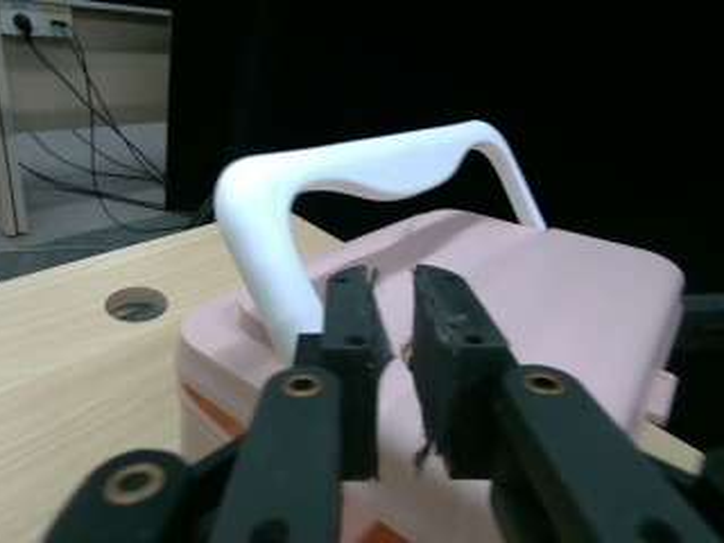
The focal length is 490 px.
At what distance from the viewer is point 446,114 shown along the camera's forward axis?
3.407 feet

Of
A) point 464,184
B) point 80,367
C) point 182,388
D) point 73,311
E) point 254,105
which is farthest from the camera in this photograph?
point 254,105

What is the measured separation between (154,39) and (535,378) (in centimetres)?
167.7

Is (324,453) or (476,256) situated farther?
(476,256)

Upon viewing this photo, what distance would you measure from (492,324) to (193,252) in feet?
1.498

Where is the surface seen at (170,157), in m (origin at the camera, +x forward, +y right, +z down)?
(1.393, -0.547, -0.327)

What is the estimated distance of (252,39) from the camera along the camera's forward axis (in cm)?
124.1

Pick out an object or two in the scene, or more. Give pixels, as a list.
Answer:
- lid (553, 281)

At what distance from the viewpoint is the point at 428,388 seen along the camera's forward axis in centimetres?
8.7

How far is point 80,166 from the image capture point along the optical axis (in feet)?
6.099

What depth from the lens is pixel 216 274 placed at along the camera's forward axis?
471 mm

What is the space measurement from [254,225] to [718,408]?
976 millimetres

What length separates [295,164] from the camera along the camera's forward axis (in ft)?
0.488

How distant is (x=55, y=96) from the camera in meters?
1.331

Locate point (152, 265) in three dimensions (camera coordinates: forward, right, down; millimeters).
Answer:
(459, -198, -5)

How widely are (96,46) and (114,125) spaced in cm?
22.1

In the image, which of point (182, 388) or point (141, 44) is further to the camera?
point (141, 44)

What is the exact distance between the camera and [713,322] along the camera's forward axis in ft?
0.865
